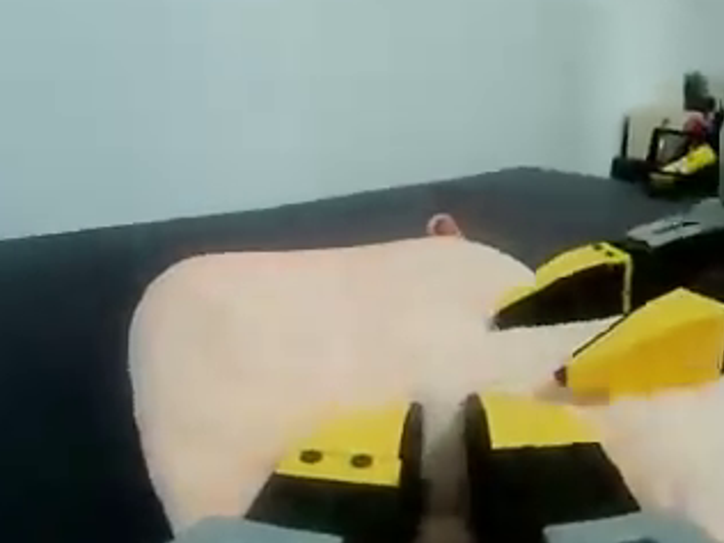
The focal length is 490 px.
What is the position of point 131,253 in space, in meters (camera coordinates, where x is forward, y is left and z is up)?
(0.346, 0.179, 0.008)

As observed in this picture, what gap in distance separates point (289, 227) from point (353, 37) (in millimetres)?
274

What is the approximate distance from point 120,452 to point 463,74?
0.704 m

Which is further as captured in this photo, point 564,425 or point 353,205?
point 353,205

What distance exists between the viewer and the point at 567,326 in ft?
0.512

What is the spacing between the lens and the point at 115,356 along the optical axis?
0.201m

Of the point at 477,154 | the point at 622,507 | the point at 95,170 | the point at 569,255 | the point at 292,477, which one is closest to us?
the point at 622,507

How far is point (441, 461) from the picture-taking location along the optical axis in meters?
0.112

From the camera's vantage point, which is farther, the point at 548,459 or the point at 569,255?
the point at 569,255

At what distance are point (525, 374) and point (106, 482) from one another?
13.4cm

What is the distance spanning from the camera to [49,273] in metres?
0.288

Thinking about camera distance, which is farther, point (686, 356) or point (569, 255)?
point (569, 255)

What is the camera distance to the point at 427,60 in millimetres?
636

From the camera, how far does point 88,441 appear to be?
145 mm

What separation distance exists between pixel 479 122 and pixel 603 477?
74.8 cm

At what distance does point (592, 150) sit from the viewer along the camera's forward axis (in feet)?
3.502

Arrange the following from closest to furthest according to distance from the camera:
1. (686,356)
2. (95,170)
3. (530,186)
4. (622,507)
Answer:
1. (622,507)
2. (686,356)
3. (95,170)
4. (530,186)

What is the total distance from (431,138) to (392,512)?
657 mm

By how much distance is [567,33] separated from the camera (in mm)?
872

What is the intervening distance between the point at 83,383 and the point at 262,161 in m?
0.377

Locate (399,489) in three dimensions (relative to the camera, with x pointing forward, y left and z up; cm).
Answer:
(8.3, -0.6, -4.0)

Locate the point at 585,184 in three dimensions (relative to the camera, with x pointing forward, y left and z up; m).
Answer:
(0.669, -0.337, 0.126)

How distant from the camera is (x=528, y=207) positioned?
1.657 ft
